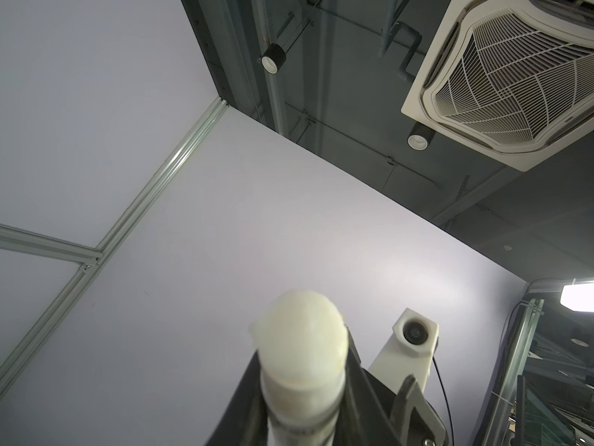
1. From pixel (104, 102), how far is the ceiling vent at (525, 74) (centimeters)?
179.8 cm
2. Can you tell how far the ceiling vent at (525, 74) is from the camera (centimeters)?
123.9 cm
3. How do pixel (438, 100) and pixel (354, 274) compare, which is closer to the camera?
pixel (354, 274)
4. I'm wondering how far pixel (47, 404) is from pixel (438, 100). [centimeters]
220.3 cm
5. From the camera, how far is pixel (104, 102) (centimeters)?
52.7 cm
